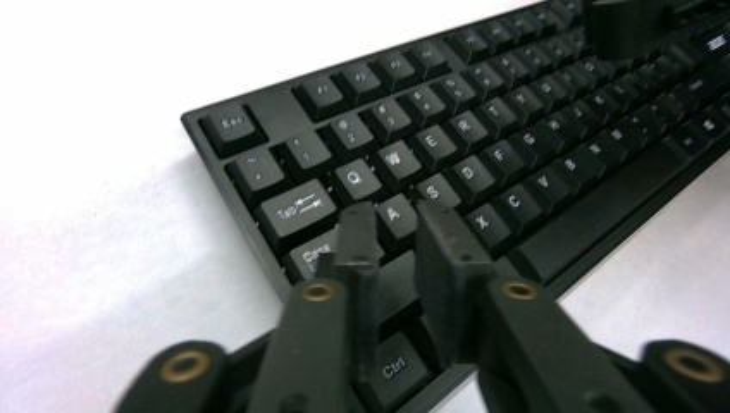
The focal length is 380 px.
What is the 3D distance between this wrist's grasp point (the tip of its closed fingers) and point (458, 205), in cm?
3.7

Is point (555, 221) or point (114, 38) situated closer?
point (555, 221)

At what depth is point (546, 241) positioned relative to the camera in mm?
141

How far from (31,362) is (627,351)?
0.663 feet

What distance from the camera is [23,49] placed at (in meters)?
0.157

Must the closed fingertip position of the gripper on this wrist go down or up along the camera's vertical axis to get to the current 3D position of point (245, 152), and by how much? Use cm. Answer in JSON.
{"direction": "up", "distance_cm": 2.7}

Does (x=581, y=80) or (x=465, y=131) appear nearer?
(x=465, y=131)

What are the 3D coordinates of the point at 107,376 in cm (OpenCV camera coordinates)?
(-7.5, 4.9, 10.7)

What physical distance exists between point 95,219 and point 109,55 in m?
0.082

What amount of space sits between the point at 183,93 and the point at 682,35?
0.645 feet

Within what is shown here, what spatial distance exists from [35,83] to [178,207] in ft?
0.272

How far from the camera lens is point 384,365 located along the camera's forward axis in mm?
108

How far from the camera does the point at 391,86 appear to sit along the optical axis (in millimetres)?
161

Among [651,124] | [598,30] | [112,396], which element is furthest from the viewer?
[651,124]

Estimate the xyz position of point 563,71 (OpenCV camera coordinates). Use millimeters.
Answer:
(101, -69, 189)

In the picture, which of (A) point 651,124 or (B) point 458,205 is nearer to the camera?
(B) point 458,205

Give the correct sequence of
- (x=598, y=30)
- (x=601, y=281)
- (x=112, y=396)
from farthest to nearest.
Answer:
(x=601, y=281), (x=598, y=30), (x=112, y=396)

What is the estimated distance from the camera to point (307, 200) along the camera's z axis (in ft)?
0.413

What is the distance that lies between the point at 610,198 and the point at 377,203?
0.337ft

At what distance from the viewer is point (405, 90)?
0.164 meters

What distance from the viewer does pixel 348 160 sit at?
140 mm

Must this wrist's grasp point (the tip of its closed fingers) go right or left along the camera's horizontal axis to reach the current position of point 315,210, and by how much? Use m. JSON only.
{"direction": "left", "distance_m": 0.026}

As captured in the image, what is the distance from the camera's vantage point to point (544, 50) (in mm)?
196

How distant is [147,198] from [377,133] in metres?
0.090

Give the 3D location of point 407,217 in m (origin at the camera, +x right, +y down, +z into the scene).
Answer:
(0.015, 0.004, 0.130)

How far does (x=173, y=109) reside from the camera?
6.19 inches

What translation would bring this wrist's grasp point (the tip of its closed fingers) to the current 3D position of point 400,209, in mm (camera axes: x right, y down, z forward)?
(3, -7, 18)
